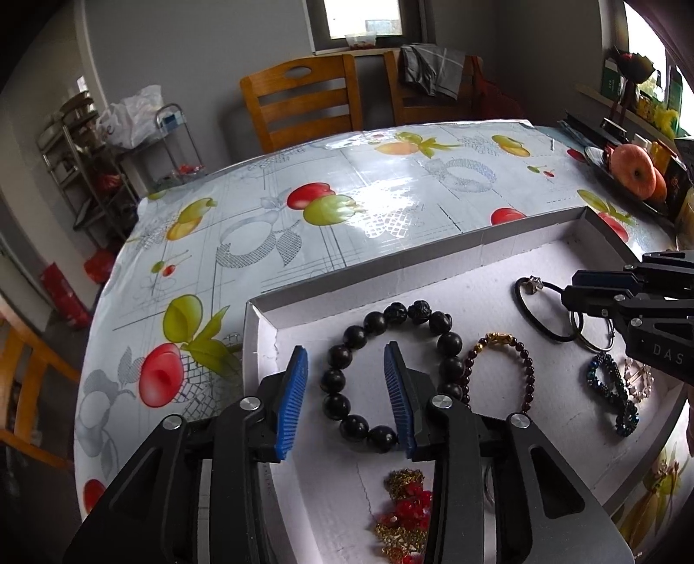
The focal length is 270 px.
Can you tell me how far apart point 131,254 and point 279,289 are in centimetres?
28.7

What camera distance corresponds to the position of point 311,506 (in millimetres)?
103

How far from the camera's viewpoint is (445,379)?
0.439 ft

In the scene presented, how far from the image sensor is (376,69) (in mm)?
807

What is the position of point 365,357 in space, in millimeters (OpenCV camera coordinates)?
(11, 42, 156)

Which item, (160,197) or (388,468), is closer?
(388,468)

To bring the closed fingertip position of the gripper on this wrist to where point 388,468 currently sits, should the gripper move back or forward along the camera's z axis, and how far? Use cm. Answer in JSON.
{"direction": "back", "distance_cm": 1.8}

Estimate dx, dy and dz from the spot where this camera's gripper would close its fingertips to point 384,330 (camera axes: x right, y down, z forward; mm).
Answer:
(23, -9, 28)

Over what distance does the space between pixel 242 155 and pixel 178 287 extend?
102.7cm

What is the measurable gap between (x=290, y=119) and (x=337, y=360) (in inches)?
40.29

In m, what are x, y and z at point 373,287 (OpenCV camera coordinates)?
(0.016, 0.000, 0.168)

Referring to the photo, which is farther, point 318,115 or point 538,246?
point 318,115

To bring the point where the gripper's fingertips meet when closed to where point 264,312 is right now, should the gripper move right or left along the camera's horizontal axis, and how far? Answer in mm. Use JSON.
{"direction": "left", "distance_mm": 51}

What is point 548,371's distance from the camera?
127mm

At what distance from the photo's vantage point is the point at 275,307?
15.8 cm

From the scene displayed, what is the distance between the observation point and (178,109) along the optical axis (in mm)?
695

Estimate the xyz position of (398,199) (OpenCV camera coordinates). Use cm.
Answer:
(5.2, -8.9, 25.7)

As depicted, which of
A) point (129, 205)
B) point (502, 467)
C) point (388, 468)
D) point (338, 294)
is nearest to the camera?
point (502, 467)

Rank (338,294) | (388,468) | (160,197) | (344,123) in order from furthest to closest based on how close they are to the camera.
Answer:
(344,123) → (160,197) → (338,294) → (388,468)

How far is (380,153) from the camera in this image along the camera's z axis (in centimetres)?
33.3

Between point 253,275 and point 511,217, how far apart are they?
9.82 inches

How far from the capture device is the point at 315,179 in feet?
0.998

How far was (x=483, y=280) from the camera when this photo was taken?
0.581ft

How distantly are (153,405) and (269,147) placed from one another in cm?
96.0

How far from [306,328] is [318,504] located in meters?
0.110

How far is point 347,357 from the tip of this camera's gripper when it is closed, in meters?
0.017
